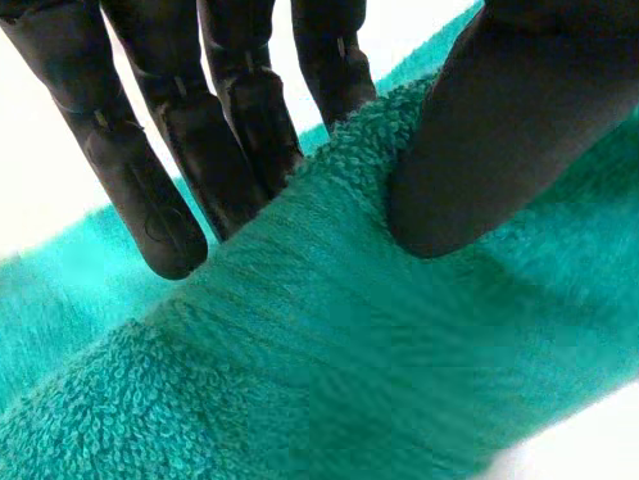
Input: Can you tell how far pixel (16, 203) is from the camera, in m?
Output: 0.512 meters.
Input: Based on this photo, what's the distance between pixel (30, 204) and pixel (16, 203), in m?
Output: 0.013 meters.
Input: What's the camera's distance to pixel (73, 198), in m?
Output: 0.545 meters.
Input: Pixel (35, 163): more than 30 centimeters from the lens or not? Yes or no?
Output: Yes.
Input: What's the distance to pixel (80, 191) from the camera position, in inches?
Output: 21.6 inches.
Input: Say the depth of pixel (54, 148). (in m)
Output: 0.531 meters.
